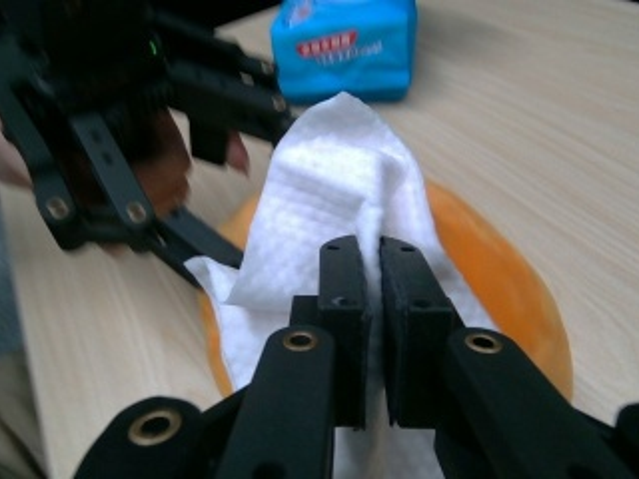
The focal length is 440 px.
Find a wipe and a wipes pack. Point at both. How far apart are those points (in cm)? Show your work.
Wipe: pixel (342, 190), depth ≈ 12.6 cm
Wipes pack: pixel (342, 40), depth ≈ 33.1 cm
Offset across the image ≈ 13.8 cm
Depth offset = 33.1 - 12.6 = 20.5 cm
Total distance = sqrt(offset across the image^2 + depth offset^2) = sqrt(13.8^2 + 20.5^2) = 24.7 cm
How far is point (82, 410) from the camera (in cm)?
21.2
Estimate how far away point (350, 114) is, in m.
0.147
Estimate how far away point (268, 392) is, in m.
0.057
